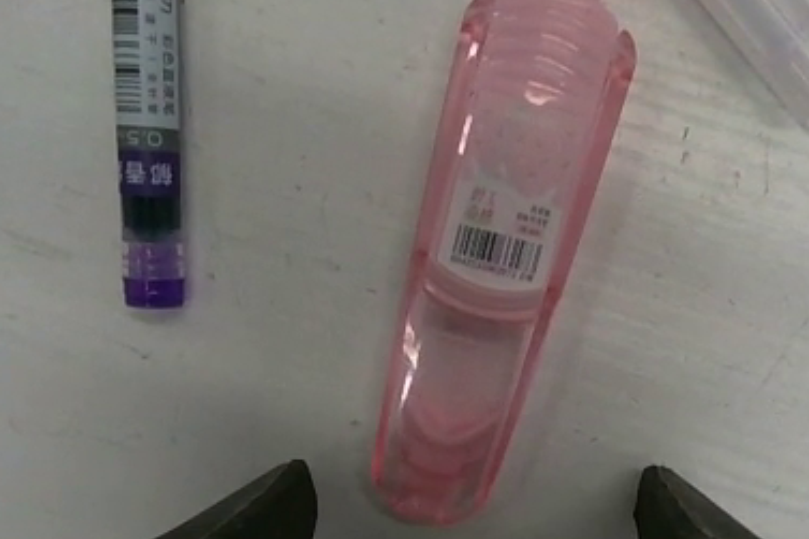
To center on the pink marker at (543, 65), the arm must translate right.
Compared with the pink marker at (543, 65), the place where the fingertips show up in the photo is lower.
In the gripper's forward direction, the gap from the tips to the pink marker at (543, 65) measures 4 cm.
